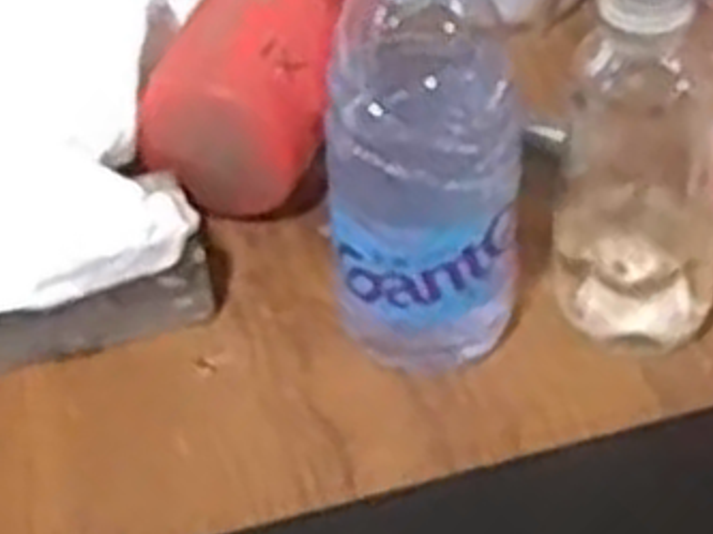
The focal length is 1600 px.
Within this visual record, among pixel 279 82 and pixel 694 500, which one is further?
pixel 279 82

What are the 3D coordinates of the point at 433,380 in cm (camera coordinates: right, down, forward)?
(3.0, 4.4, 62.8)

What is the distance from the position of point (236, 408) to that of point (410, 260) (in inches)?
3.72

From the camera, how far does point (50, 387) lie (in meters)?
0.634

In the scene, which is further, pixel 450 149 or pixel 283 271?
pixel 283 271

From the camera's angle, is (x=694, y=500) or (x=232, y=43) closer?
(x=694, y=500)

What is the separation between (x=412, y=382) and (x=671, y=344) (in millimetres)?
104

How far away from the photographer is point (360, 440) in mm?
612

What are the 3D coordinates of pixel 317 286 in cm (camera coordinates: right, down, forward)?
(-1.6, 0.8, 67.5)

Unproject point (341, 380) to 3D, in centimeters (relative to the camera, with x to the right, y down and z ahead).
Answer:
(-0.6, 4.5, 63.1)

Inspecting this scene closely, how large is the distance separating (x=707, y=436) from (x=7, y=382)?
273mm

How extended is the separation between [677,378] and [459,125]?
15.2 cm

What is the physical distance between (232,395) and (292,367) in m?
0.028

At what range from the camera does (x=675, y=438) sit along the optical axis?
0.555m

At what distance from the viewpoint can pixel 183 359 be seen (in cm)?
64.0

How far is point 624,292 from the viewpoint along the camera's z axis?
0.599 m

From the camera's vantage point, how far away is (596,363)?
0.634m

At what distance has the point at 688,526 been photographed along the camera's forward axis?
20.82 inches

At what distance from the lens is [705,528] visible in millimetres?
529

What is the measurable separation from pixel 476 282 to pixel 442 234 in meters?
0.030

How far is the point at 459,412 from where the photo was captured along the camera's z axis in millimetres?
618
